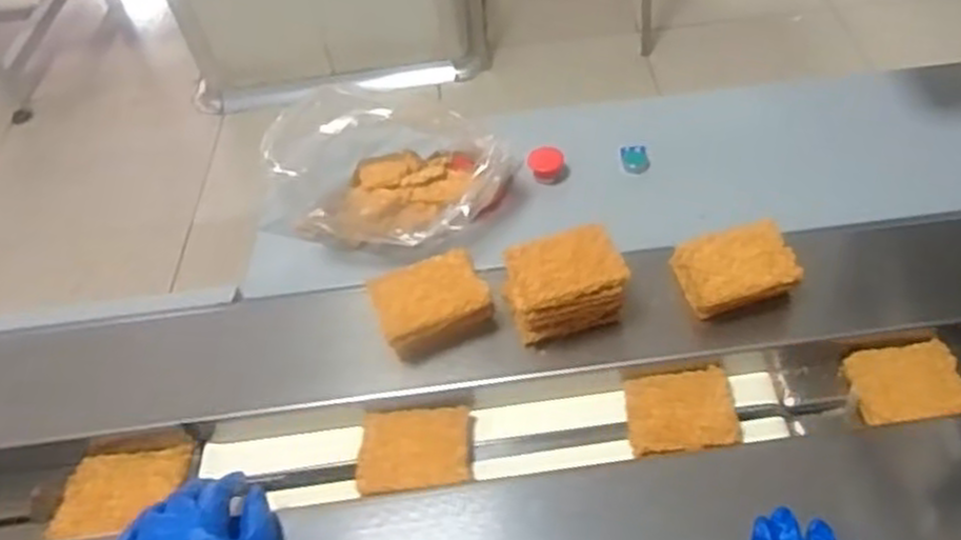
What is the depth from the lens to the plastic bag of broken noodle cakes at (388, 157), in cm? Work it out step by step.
Edge pixels: (262, 165), (516, 165)
Real span across the view ≈ 26.6 cm
Span in pixels = 516 − 262 = 254 px
Focal length ≈ 810 px
Distance = focal length × real span ÷ span in pixels = 810 × 26.6 ÷ 254 = 84.8 cm
